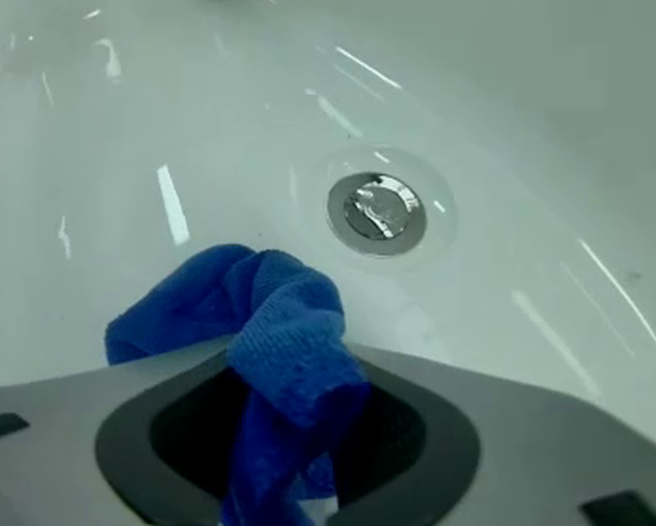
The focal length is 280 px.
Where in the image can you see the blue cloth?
[259,379]

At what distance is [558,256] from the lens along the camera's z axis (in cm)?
16.0

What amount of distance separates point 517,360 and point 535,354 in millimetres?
12

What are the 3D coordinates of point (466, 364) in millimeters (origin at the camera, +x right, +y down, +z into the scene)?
(71, 54, 145)

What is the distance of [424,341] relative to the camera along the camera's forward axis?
0.493 ft

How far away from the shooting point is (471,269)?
162 millimetres

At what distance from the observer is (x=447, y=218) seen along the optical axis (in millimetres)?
174

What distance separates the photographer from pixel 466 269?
6.39 inches

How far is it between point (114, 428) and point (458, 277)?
6.49 inches

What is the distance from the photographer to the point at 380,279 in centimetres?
16.4

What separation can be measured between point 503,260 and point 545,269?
1.12 inches

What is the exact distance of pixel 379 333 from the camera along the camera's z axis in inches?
6.00

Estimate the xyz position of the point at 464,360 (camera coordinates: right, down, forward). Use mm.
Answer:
(71, 52, 146)

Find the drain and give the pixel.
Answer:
(377, 209)

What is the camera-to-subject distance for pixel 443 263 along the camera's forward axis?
0.165 metres
